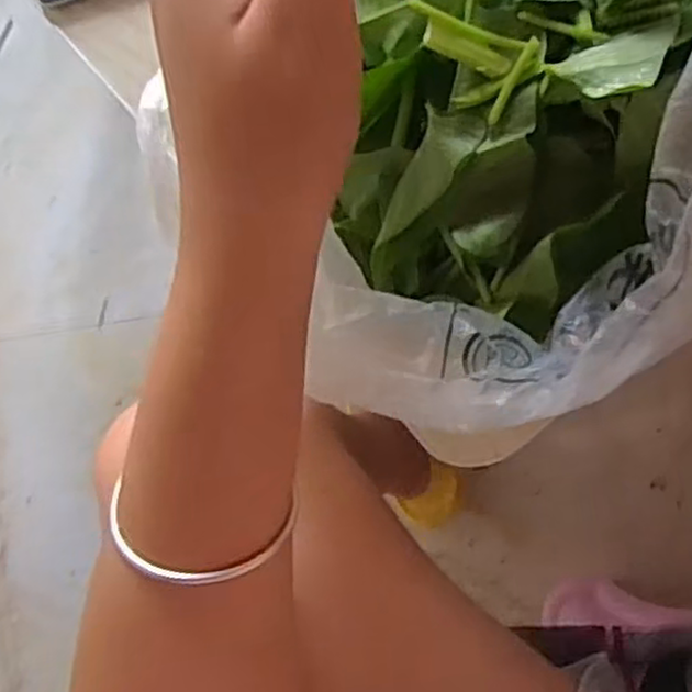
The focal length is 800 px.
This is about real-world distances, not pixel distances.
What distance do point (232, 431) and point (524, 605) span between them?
2.236 feet

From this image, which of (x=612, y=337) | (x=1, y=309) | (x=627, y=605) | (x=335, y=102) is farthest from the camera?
(x=1, y=309)

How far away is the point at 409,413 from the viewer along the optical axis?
1.050 feet

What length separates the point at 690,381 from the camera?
780 millimetres

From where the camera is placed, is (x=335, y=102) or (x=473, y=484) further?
(x=473, y=484)

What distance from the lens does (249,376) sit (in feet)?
0.82

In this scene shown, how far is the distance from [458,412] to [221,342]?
108mm

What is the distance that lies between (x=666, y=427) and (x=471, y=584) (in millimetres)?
261

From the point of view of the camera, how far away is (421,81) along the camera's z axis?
13.25 inches

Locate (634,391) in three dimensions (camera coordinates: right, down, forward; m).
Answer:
(0.298, 0.047, 0.803)

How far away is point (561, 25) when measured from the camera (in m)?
0.31

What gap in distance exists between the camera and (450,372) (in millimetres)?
311

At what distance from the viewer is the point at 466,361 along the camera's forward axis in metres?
0.31

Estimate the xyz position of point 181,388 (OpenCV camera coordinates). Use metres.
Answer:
(-0.048, 0.012, 0.243)

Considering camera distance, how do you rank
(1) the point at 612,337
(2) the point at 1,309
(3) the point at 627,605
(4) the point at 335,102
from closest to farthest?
(4) the point at 335,102
(1) the point at 612,337
(3) the point at 627,605
(2) the point at 1,309

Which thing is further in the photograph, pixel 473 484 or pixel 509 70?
pixel 473 484

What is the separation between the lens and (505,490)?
33.29 inches

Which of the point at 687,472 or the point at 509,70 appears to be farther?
the point at 687,472

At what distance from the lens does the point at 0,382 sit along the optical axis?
0.98 metres

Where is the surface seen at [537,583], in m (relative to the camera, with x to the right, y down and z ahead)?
(0.206, 0.253, 0.847)

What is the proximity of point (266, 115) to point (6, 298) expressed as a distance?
2.849 feet

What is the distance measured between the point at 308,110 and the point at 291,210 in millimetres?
27

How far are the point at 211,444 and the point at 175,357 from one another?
0.03 metres
